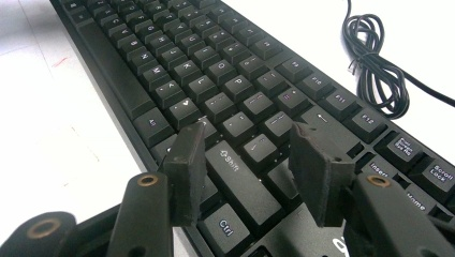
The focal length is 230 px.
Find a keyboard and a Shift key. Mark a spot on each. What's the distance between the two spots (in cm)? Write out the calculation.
Keyboard: at (188, 66), depth ~ 15.8 cm
Shift key: at (254, 205), depth ~ 10.7 cm
Offset across the image ~ 8.6 cm
Depth offset = 15.8 - 10.7 = 5.1 cm
Distance = sqrt(offset across the image**2 + depth offset**2) = sqrt(8.6**2 + 5.1**2) = 10.0 cm
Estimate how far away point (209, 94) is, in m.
0.146
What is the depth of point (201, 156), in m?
0.090
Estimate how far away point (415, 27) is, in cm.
22.2
